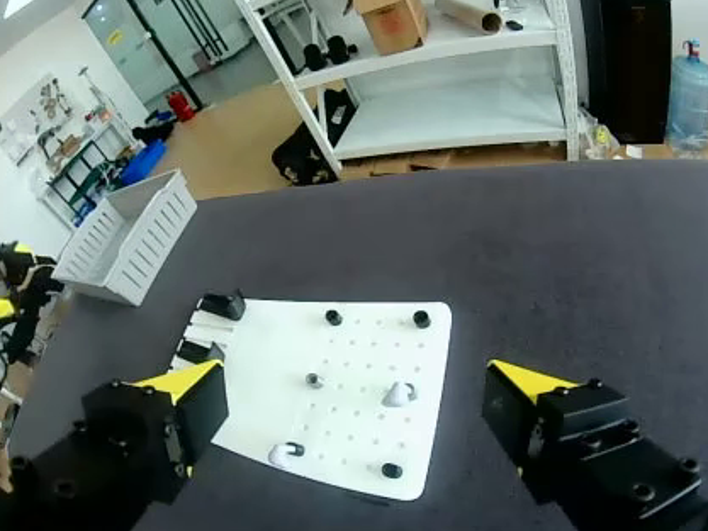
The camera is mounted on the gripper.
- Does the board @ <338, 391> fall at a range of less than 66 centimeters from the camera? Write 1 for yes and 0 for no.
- 1
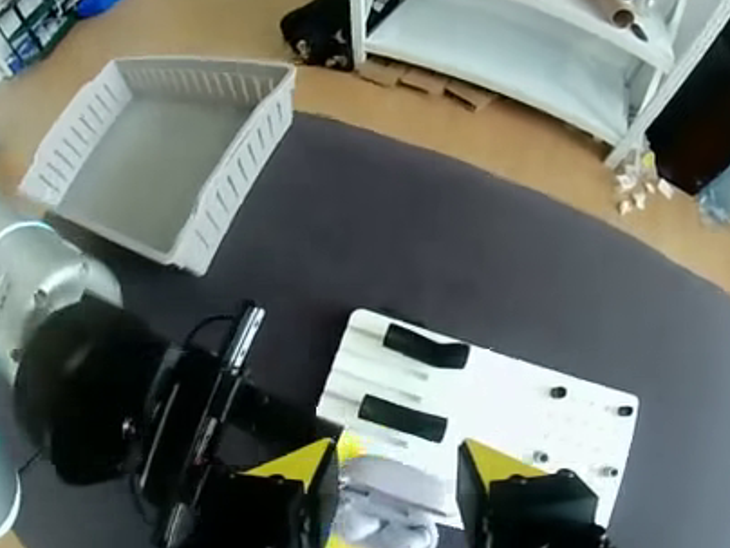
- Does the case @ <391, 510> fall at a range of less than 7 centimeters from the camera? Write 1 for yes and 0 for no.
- 0
